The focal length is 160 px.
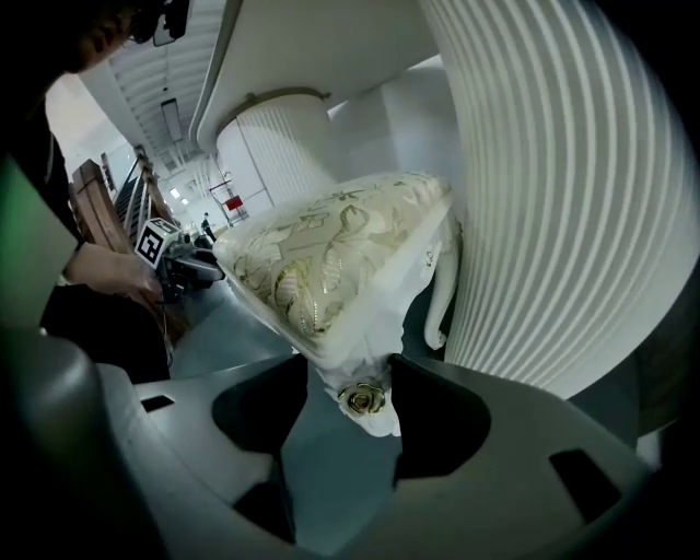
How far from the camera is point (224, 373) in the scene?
0.051 meters
